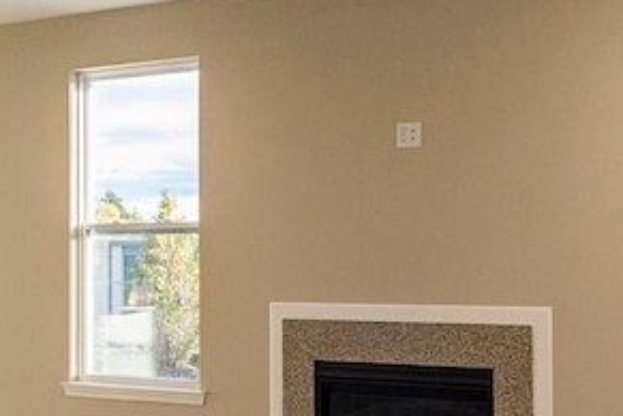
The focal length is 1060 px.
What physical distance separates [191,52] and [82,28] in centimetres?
77

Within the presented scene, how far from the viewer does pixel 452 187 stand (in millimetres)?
4959

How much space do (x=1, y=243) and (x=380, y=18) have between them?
264 cm

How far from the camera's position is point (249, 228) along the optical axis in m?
5.43

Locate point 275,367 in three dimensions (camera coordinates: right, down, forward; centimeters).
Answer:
(-18, 81, 532)

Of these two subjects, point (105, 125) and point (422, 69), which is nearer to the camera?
point (422, 69)

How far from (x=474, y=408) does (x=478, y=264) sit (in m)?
0.67

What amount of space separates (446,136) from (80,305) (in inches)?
92.6

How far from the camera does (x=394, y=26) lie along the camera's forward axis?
5107mm

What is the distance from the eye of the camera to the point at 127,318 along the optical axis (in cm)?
587

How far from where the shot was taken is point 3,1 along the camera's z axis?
563 centimetres

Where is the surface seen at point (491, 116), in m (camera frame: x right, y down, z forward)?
(0.82, -0.41, 4.89)

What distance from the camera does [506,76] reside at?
16.0 feet

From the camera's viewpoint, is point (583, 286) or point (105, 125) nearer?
point (583, 286)

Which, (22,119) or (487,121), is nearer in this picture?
(487,121)

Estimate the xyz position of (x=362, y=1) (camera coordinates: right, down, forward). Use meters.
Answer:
(0.25, -1.00, 5.19)

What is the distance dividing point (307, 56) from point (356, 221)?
867 millimetres

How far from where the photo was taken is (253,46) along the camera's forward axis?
544cm

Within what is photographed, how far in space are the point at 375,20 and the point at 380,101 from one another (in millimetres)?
395

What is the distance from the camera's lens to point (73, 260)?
19.5 feet

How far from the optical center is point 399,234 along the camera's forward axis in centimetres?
506
